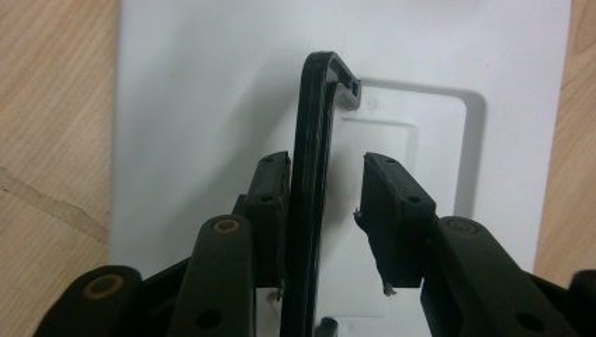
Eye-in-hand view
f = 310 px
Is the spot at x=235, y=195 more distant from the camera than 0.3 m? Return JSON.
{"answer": false}

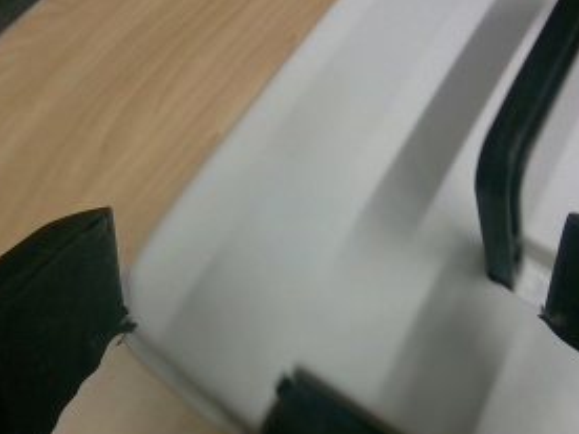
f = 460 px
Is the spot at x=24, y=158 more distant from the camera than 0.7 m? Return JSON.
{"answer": false}

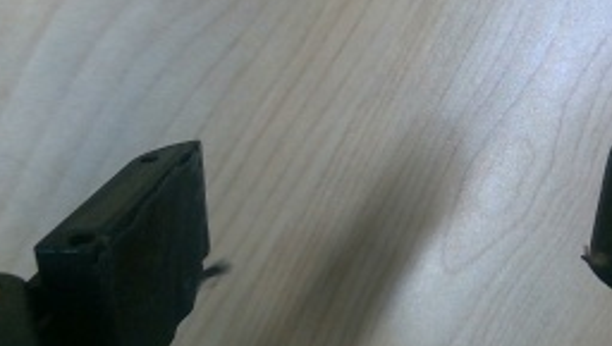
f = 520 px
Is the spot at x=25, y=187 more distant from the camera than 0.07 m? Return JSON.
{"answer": true}

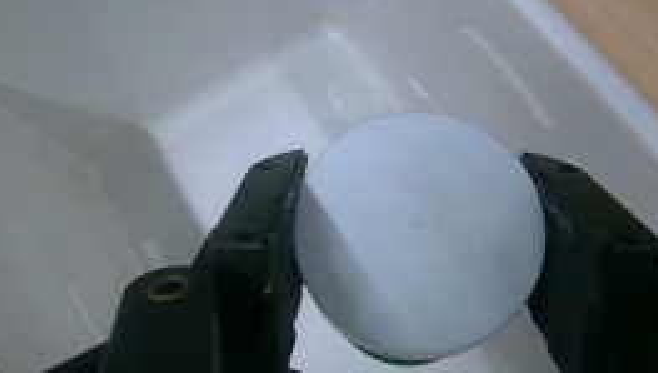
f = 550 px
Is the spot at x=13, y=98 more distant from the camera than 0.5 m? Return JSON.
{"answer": false}

